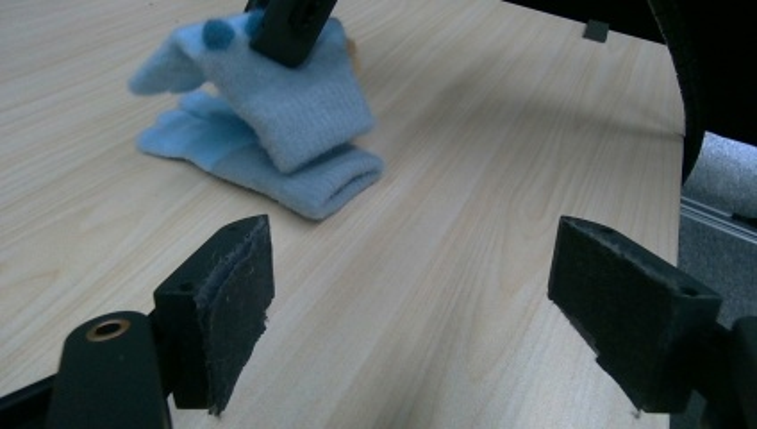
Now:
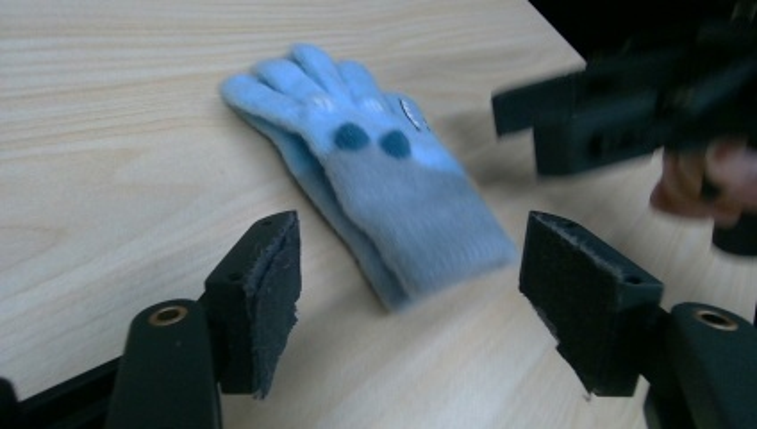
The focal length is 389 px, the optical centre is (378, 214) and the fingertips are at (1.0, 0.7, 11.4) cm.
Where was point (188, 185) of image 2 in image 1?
[134, 212]
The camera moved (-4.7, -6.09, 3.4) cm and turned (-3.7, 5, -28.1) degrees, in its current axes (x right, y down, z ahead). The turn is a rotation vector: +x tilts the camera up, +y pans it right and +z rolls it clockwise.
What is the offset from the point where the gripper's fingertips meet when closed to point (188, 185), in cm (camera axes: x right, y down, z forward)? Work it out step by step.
Match in image 1: (134, 212)
Lens distortion: small
Without the rotation = (134, 212) rotated by (3.7, -5, 28.1) degrees = (121, 55)
Disparity in y = 55 - 185 = -130 px
Pixels from centre = 55 - 214 = -159 px
Depth = (focal length · move down - pixels from centre · move ahead) / disparity = (389 · (-6.09) - (-159) · 3.4) / (-130) = (-2369.01 - (-540.6)) / (-130) = -1828.41 / (-130) = 14.1 cm
Right of the camera = (x - centre x) · depth / focal length = (188 - 378) · 14.1 / 389 = -6.9 cm
Down from the camera = (y - centre y) · depth / focal length = (185 - 214) · 14.1 / 389 = -1.1 cm
Offset = (right, down, depth) - fingertips = (-6.9, -1.1, 14.1) - (1.0, 0.7, 11.4) = (-7.9, -1.8, 2.7) cm
If I closed now, would that point be between the fingertips? no
